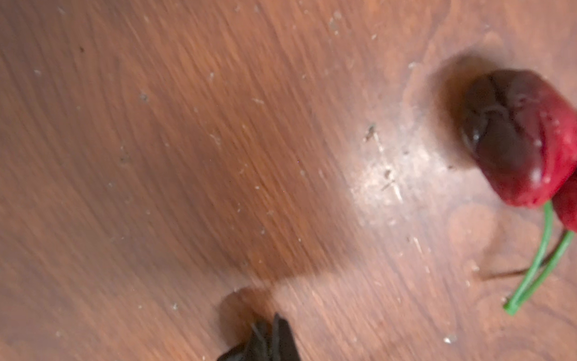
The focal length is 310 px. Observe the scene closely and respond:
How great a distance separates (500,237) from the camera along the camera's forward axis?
109mm

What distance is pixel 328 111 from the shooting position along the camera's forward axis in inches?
3.61

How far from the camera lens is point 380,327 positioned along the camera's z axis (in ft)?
0.40

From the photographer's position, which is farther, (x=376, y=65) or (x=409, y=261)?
(x=409, y=261)

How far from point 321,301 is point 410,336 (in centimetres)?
3.7

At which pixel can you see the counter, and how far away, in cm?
[75,107], 9.0 cm

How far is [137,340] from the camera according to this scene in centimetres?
12.4

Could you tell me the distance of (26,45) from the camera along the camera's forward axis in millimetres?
83

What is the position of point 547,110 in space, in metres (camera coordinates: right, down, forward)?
(0.063, -0.016, 0.078)

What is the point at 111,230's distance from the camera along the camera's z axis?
0.11 meters

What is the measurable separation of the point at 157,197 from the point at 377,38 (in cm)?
8.1

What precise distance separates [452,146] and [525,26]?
1.37 inches

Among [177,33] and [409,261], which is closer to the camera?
[177,33]

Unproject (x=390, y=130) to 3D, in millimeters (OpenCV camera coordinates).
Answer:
(30, -14, 94)

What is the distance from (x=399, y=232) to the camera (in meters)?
0.11

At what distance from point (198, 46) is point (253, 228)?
0.06 metres

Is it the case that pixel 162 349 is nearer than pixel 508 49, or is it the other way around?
pixel 508 49

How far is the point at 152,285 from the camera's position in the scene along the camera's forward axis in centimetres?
11.4
